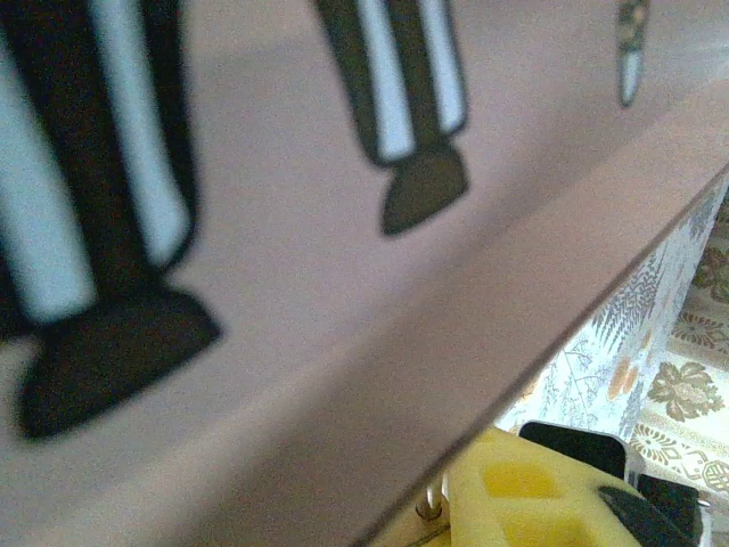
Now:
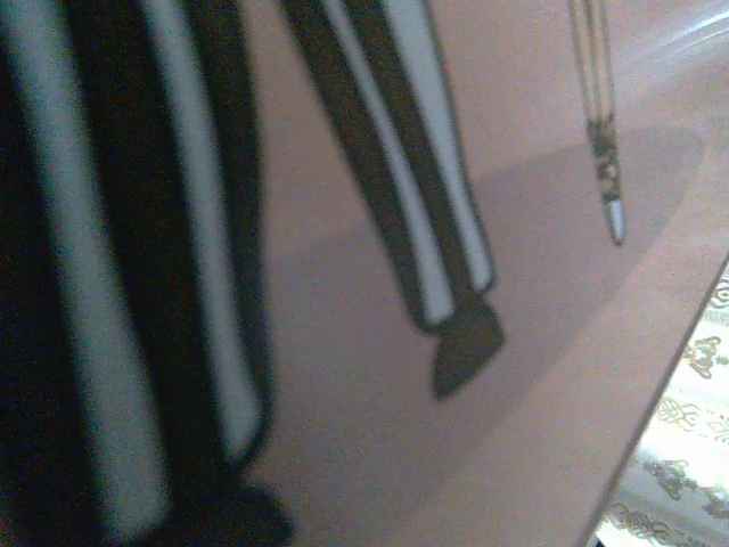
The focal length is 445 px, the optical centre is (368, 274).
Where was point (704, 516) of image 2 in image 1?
out of view
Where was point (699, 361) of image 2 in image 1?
out of view
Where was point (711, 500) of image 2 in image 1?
out of view
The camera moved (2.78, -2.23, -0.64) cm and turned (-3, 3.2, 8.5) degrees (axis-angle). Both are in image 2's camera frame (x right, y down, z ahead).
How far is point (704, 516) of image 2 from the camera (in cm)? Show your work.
Same point in image 1: out of view, so can't triangulate
Estimated depth ≈ 47.1 cm
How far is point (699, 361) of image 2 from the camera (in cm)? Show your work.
Same point in image 1: out of view, so can't triangulate
Estimated depth ≈ 48.3 cm
